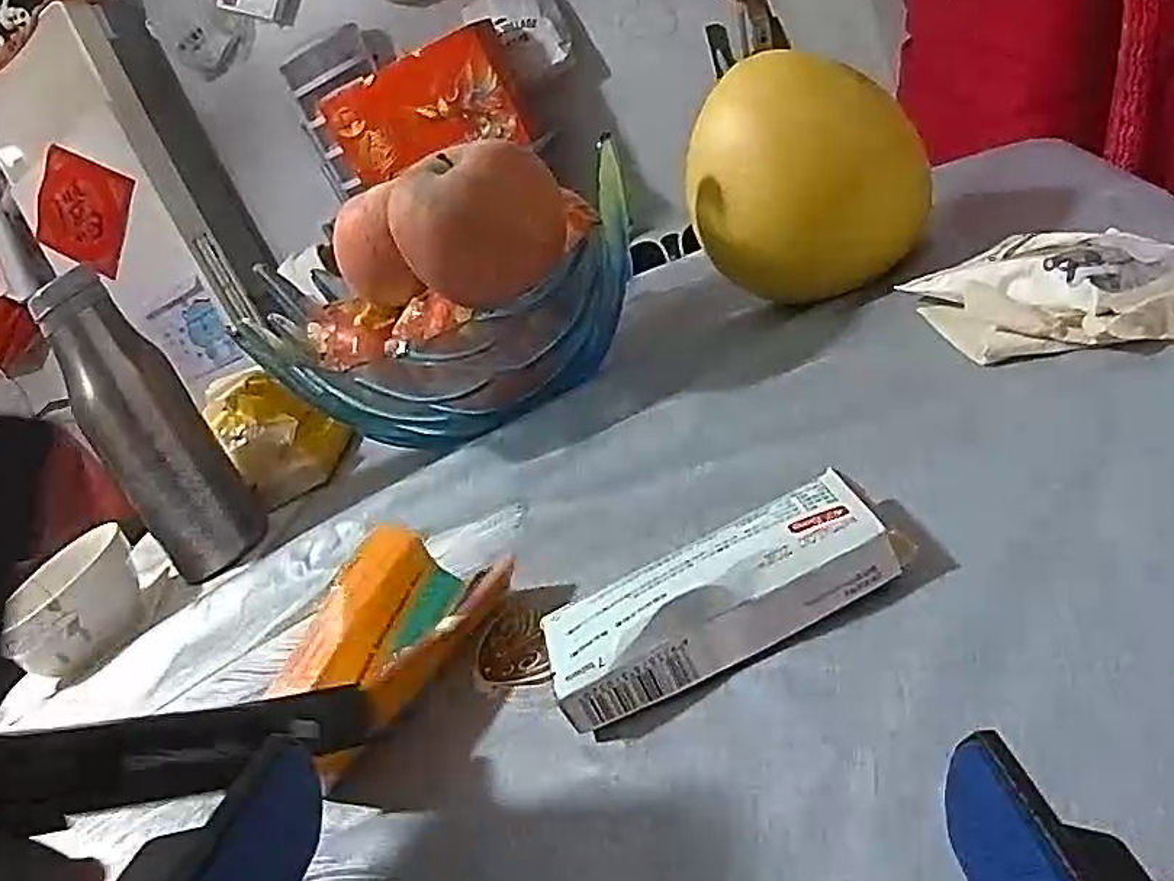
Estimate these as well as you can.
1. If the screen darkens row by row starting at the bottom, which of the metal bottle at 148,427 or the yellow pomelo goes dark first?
The metal bottle
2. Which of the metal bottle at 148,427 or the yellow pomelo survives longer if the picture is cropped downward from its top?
The metal bottle
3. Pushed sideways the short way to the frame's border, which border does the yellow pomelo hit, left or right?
Right
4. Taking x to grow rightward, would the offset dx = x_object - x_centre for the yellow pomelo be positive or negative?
Positive
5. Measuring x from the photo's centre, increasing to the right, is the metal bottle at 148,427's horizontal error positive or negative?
Negative
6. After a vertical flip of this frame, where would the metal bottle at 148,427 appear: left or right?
Left
